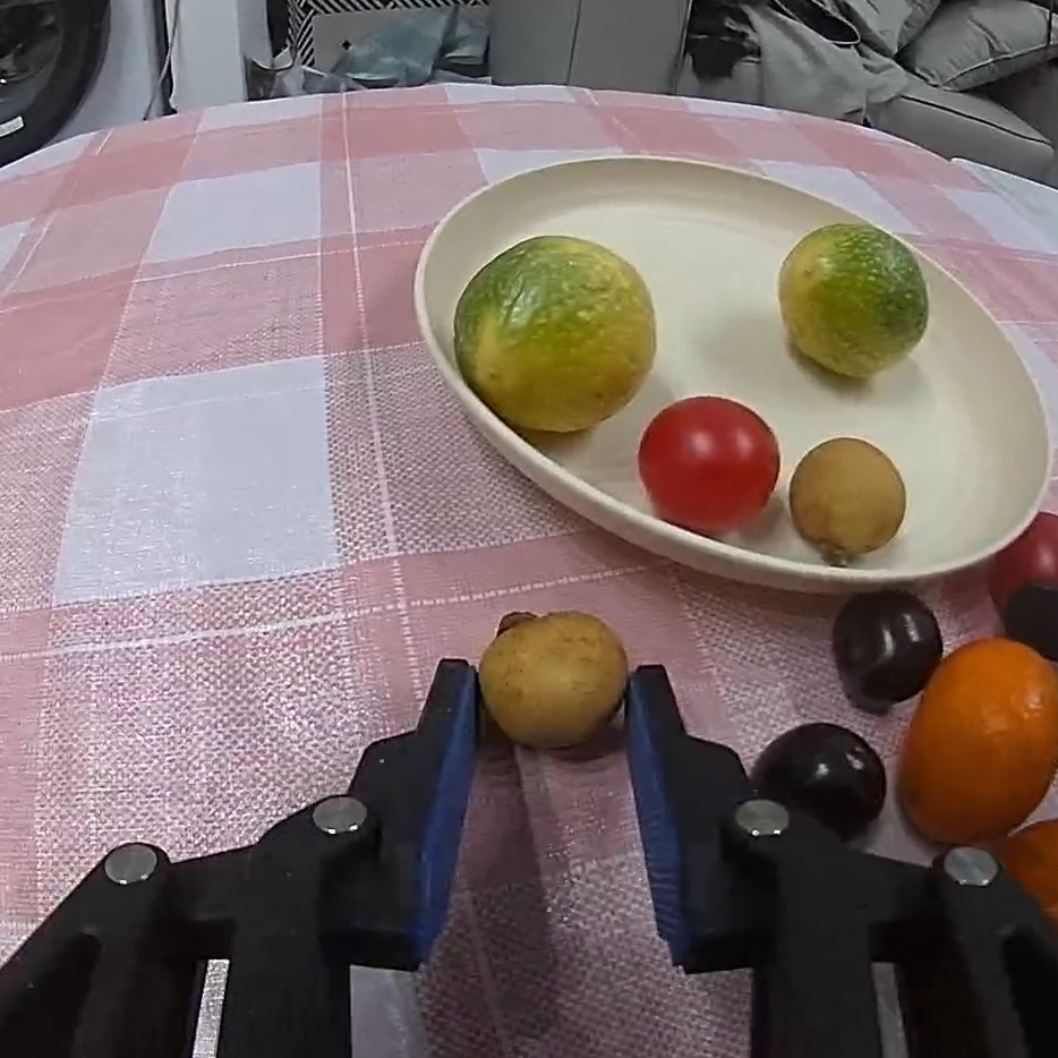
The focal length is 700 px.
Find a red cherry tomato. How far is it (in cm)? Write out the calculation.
Location: (711, 464)
Edges: (639, 464), (779, 464)
Size in the image = 779 - 639 = 140 px
True size ~ 3.1 cm
Distance from the camera = focal length * true size / size in the image = 700 * 3.1 / 140 = 15.5 cm
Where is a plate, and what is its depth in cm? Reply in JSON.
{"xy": [956, 414], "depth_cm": 20.2}
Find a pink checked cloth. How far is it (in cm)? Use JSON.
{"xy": [131, 515], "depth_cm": 14.9}
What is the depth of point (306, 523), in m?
0.155
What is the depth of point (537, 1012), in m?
0.095
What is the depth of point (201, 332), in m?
0.196
